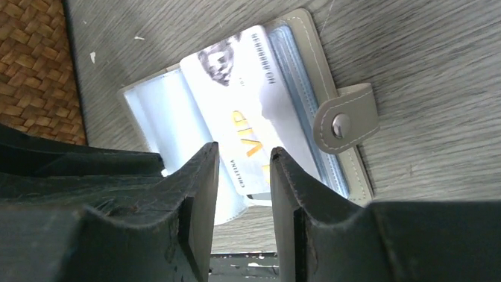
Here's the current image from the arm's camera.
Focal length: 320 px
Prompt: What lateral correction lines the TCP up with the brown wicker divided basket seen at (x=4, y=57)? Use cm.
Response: left 17

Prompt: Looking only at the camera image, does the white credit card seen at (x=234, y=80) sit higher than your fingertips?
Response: Yes

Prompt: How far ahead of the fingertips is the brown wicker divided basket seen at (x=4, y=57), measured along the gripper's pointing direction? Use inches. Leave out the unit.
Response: 4

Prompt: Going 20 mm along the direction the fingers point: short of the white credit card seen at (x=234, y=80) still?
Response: Yes

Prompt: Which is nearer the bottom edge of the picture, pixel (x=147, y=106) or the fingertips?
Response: The fingertips

